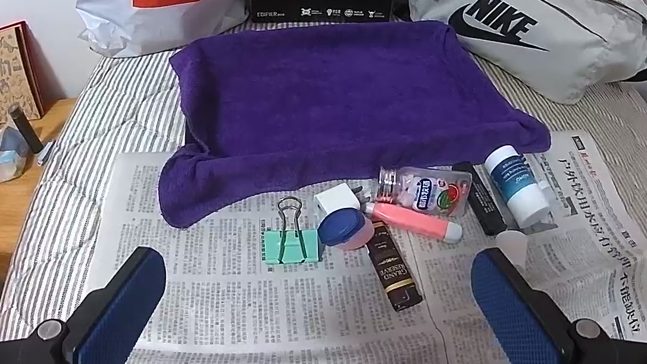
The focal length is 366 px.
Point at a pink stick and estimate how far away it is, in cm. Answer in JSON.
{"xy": [414, 220], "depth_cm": 29.3}
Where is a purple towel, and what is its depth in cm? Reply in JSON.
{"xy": [343, 103], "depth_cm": 39.9}
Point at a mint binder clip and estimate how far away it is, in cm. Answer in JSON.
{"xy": [291, 243], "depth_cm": 27.3}
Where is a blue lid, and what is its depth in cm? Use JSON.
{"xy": [343, 229], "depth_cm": 26.2}
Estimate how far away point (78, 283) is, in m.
0.24
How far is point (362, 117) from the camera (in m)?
0.39
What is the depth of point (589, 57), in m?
0.36
